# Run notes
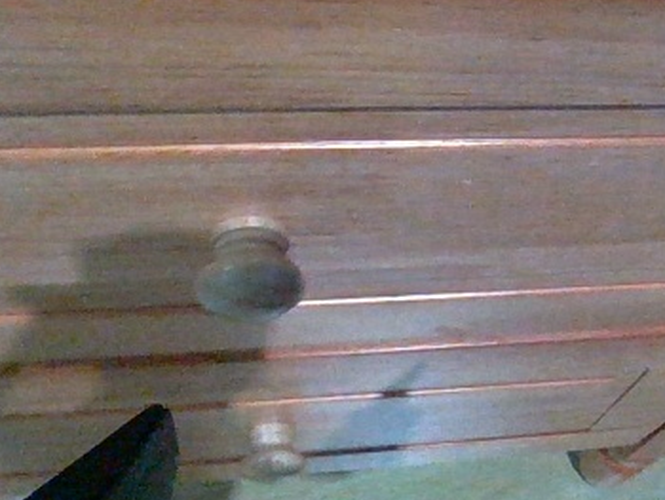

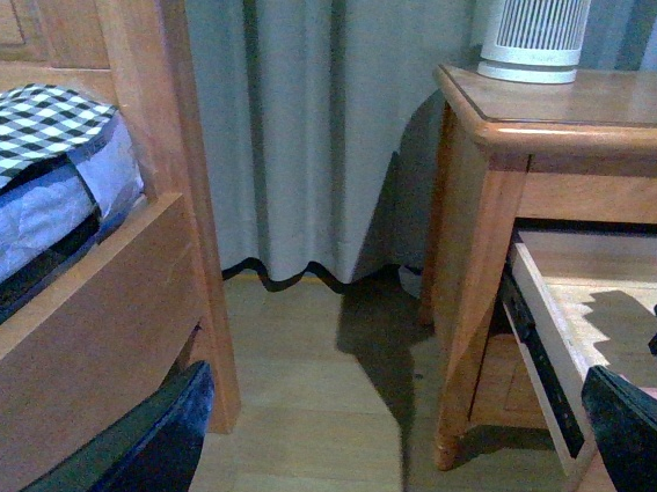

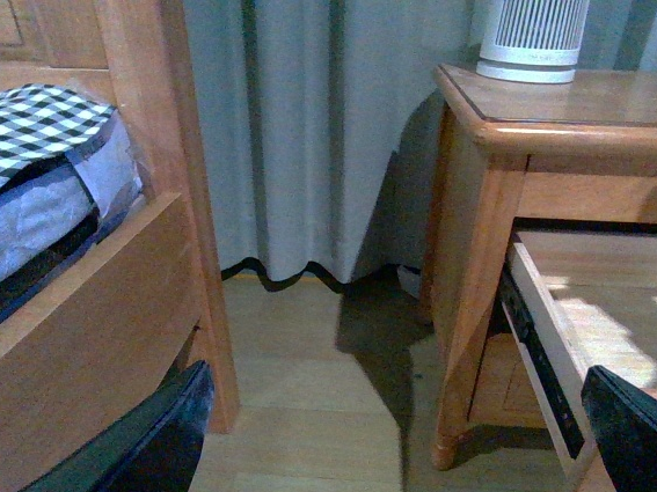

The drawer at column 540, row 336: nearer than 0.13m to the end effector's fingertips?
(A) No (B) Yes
A
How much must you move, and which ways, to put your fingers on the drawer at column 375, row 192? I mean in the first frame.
left 0.016m, then up 0.006m, then forward 0.068m
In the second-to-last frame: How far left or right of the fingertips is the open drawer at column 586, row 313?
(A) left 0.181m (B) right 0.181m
B
